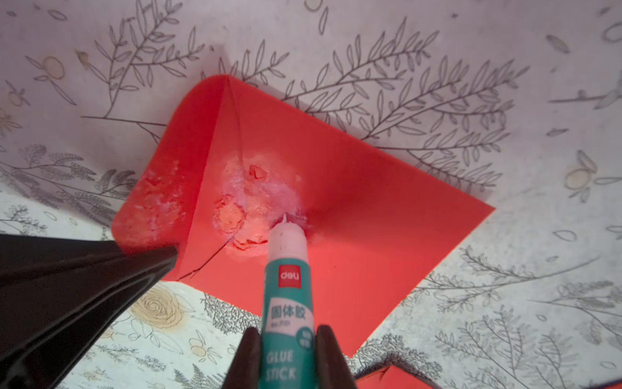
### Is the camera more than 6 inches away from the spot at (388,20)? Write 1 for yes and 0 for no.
0

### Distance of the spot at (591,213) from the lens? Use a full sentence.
The camera is separated from the spot at (591,213) by 13.1 centimetres.

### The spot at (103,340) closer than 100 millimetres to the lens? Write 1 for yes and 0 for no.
0

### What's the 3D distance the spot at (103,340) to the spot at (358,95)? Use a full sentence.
The direct distance between the spot at (103,340) and the spot at (358,95) works out to 23.0 centimetres.

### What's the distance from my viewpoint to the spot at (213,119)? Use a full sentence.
Looking through the camera, the spot at (213,119) is about 10.0 centimetres away.

